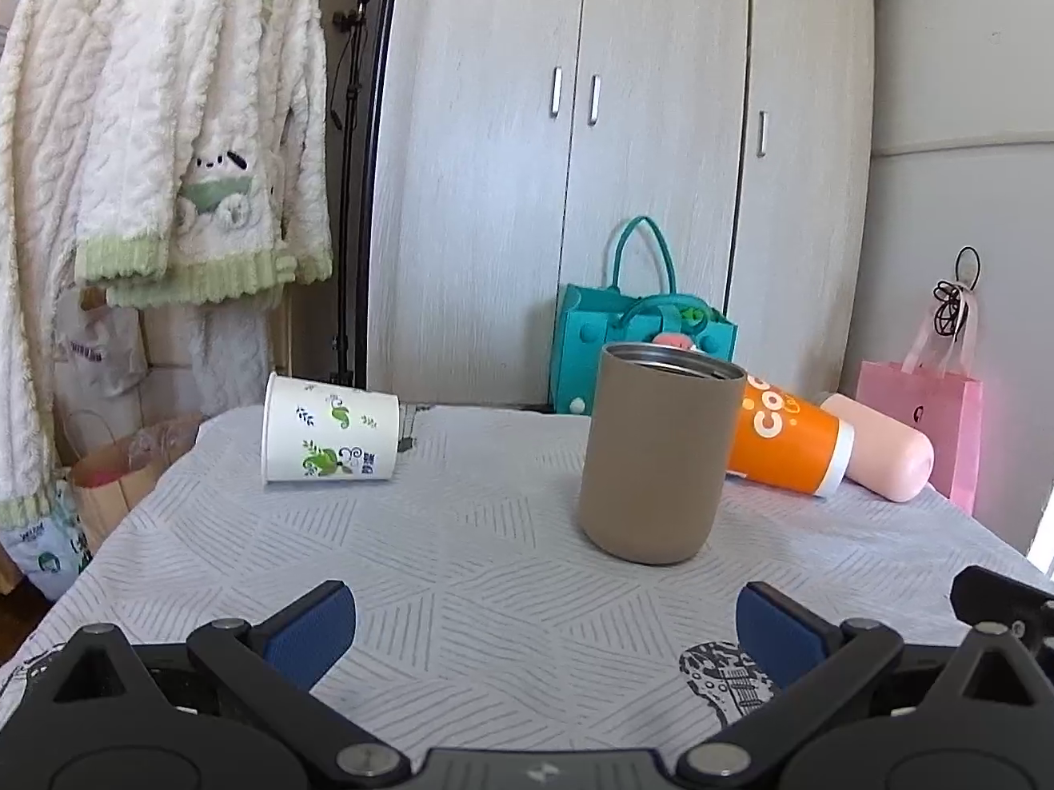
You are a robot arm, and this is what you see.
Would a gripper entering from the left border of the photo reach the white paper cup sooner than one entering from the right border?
Yes.

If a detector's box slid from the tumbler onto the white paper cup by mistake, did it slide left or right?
Left.

